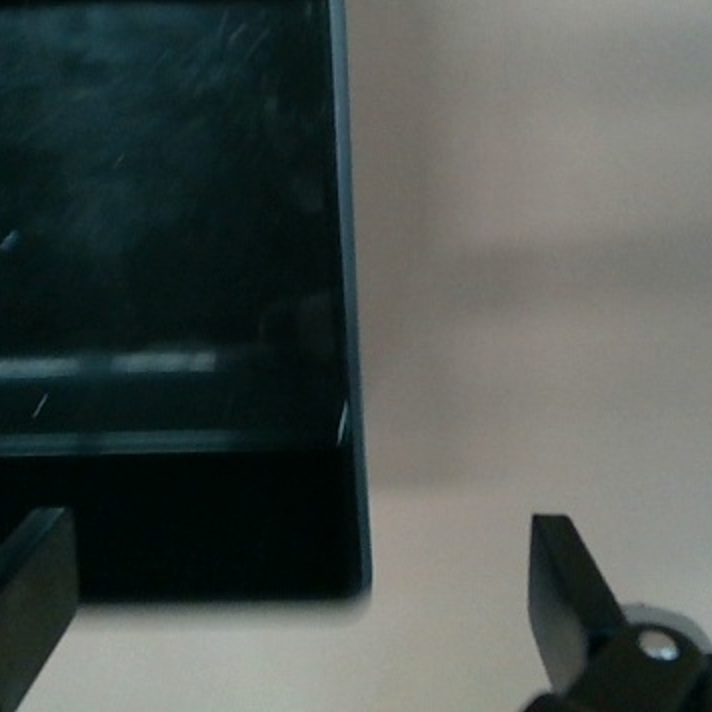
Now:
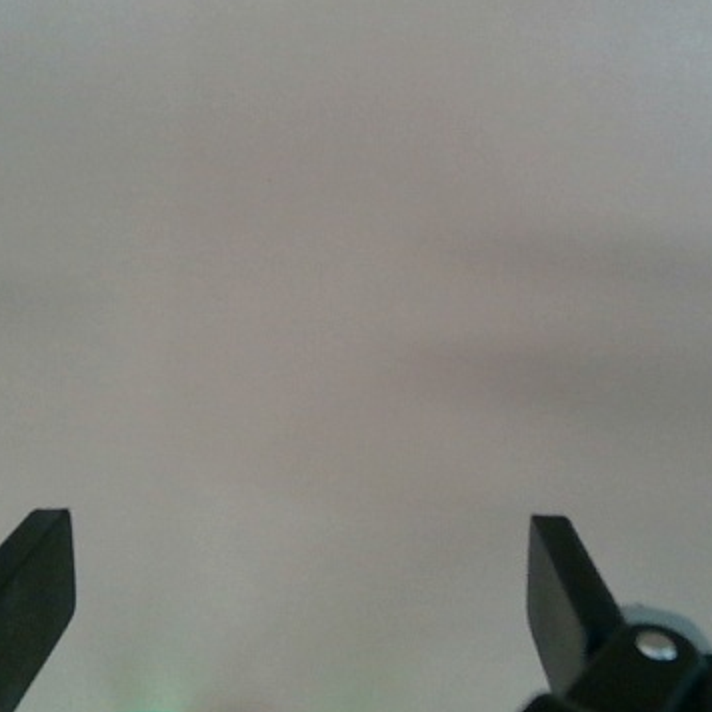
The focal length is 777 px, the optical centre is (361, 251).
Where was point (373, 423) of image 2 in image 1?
[402, 490]
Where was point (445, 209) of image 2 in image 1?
[428, 181]
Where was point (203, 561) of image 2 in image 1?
[232, 685]
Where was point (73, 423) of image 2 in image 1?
hidden
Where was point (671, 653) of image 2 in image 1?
on the gripper
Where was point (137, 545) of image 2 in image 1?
[145, 680]
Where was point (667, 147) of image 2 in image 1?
out of view
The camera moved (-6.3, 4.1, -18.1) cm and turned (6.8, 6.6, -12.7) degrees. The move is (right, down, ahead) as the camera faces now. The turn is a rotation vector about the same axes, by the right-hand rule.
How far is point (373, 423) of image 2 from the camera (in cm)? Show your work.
Match in image 1: (402, 490)
Lens distortion: small
Corrected for the turn = (402, 490) rotated by (-6.8, -6.6, 12.7) degrees = (246, 589)
Shift in y = 589 - 423 = 166 px
Pixels from centre = 589 - 251 = 338 px
Depth = (focal length * move down - pixels from centre * move ahead) / shift = (777 * 4.1 - 338 * (-18.1)) / 166 = (3185.7 - (-6117.8)) / 166 = 9303.5 / 166 = 56.0 cm
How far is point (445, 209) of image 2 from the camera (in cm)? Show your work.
Match in image 1: (428, 181)
Lens distortion: small
Corrected for the turn = (428, 181) rotated by (-6.8, -6.6, 12.7) degrees = (342, 279)
Shift in x = 342 - 445 = -103 px
Pixels from centre = 342 - 361 = -19 px
Depth = (focal length * move right - pixels from centre * move ahead) / shift = (777 * (-6.3) - (-19) * (-18.1)) / (-103) = (-4895.1 - 343.9) / (-103) = -5239 / (-103) = 50.9 cm
